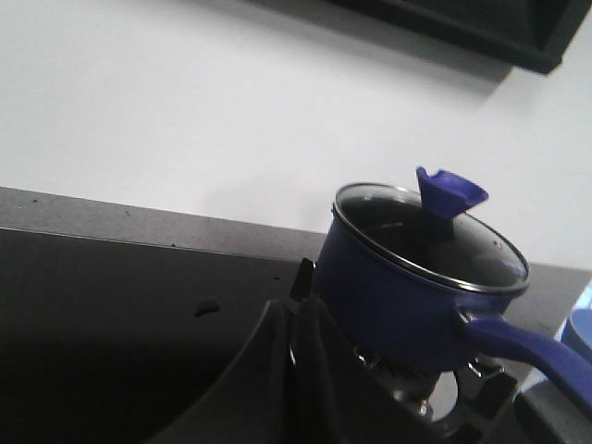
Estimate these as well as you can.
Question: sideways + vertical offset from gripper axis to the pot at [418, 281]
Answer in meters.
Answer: 0.08 to the right; 0.09 down

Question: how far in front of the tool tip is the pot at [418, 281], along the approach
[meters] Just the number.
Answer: 0.17

